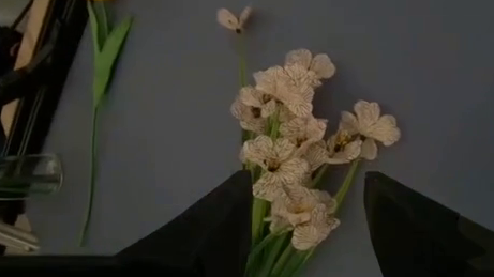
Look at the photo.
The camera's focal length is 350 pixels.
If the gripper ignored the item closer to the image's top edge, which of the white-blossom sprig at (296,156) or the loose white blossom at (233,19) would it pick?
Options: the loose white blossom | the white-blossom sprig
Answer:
the white-blossom sprig
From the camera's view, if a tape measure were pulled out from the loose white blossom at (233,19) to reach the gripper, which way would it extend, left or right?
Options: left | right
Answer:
right
